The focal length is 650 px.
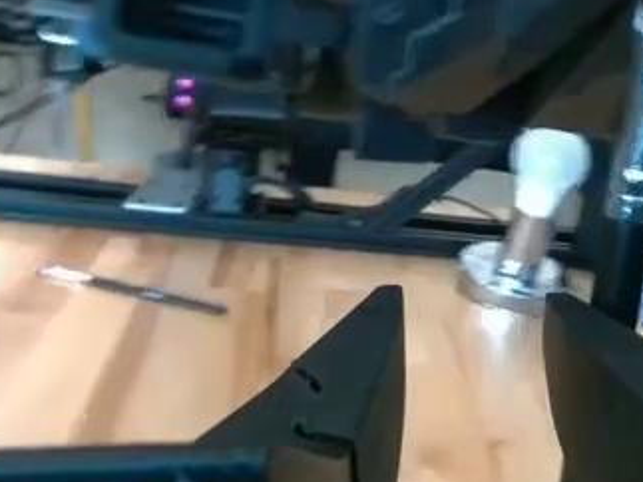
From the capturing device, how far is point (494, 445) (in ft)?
1.196

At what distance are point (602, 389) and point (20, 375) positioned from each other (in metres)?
0.374

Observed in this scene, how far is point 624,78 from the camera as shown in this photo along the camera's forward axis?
11.8 centimetres

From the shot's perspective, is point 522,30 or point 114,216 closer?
point 522,30

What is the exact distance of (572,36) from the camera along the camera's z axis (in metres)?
0.112

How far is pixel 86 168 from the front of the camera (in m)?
0.690

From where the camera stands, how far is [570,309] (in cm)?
9.2

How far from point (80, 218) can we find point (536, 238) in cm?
38.8

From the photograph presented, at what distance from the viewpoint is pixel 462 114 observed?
0.501 ft

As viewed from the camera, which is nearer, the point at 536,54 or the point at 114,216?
the point at 536,54

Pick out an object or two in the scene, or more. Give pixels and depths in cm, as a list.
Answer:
- slim pale-handled brush (140, 291): 48.8 cm

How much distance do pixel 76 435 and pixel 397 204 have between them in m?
0.339

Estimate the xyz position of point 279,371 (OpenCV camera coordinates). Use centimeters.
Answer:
(-2.4, 8.1, 41.6)

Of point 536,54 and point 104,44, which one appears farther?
point 104,44

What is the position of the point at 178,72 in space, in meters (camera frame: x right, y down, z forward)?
(-0.032, -0.039, 0.153)

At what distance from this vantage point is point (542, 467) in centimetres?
34.9

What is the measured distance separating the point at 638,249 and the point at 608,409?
3.1 centimetres

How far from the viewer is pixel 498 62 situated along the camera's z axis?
0.386ft
